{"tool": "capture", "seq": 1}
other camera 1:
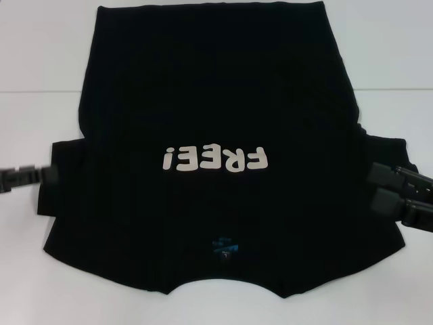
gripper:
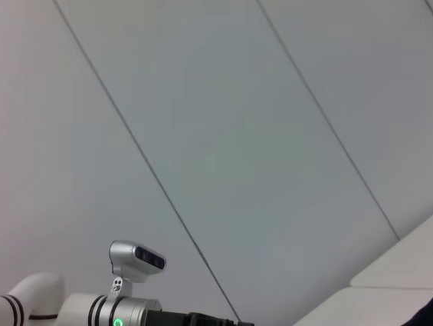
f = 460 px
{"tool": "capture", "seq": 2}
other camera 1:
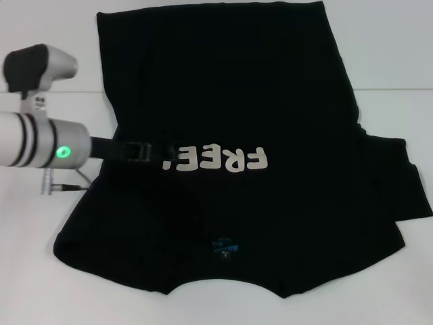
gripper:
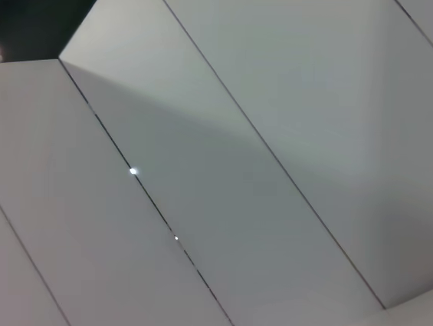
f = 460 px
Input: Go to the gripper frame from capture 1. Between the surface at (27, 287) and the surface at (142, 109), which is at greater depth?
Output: the surface at (142, 109)
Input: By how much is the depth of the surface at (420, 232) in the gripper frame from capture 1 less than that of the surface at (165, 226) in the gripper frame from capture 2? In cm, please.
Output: 24.9 centimetres
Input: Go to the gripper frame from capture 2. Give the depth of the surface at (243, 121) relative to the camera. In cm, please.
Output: 107.1 centimetres
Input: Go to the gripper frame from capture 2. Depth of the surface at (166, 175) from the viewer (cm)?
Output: 120.3 centimetres
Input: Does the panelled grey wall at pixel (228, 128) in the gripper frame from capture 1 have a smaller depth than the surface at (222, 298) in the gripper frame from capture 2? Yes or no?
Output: yes
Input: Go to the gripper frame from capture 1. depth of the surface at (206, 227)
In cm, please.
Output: 90.3 centimetres
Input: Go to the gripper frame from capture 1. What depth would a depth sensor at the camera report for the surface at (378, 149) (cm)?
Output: 101.0 centimetres
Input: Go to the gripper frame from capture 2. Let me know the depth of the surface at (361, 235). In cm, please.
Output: 99.2 centimetres
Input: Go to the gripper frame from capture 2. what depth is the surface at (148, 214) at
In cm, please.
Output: 119.1 centimetres
